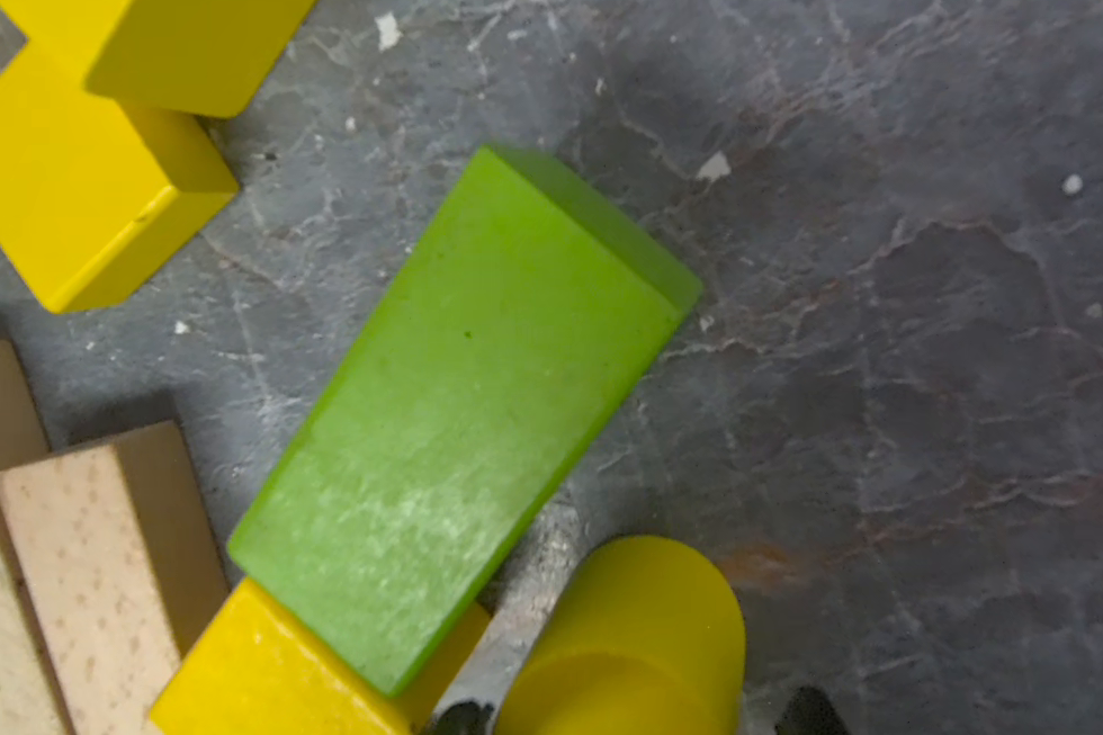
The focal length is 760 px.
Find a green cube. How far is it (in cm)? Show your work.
Position in the image: (527, 316)
Endpoints: (356, 342), (553, 491)
Span in the image = √((553 − 356)² + (491 − 342)²) = 247 px
Actual span ≈ 2.9 cm
Distance = focal length × actual span / span in the image = 760 × 2.9 / 247 = 8.9 cm
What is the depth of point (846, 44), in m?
0.103
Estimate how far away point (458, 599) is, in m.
0.094
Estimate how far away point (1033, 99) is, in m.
0.100
